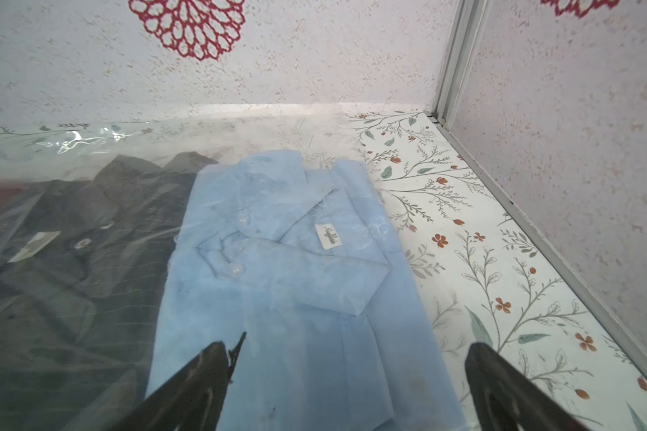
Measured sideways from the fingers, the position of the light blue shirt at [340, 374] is 6 mm left.
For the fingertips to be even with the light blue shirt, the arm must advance 47 mm.
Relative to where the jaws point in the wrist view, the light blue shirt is 81 mm down.
